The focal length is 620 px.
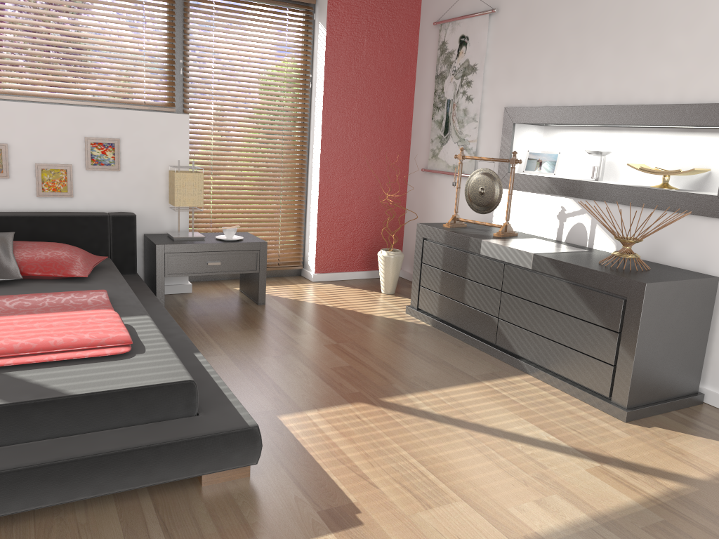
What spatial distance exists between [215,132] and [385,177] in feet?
4.49

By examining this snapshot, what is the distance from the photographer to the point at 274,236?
489 centimetres

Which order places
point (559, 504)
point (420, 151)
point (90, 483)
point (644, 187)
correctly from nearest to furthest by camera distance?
1. point (90, 483)
2. point (559, 504)
3. point (644, 187)
4. point (420, 151)

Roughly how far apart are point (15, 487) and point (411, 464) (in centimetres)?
123

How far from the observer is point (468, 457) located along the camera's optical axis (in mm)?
2273

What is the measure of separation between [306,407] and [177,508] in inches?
32.5

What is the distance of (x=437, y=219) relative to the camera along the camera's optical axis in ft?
15.6

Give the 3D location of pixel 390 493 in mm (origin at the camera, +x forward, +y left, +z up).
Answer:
(2012, -99, -725)

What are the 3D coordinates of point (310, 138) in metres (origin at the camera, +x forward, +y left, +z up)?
(4.81, 0.38, 1.01)

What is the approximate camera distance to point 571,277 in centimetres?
290

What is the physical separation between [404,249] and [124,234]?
7.43ft

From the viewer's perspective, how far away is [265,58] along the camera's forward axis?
4497 mm

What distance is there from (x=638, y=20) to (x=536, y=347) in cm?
174

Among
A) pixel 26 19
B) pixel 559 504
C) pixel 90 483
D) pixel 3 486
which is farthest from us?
pixel 26 19

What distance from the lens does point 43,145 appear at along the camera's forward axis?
371 cm

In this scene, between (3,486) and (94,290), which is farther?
(94,290)

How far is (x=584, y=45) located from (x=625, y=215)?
99 cm

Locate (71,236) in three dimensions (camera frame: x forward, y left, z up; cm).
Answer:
(371, 171, 19)

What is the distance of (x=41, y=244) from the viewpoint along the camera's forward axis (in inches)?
131

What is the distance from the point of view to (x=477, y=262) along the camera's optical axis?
138 inches

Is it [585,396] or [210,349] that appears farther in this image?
[210,349]

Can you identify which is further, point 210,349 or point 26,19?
point 26,19

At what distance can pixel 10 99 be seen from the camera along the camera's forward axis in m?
3.80
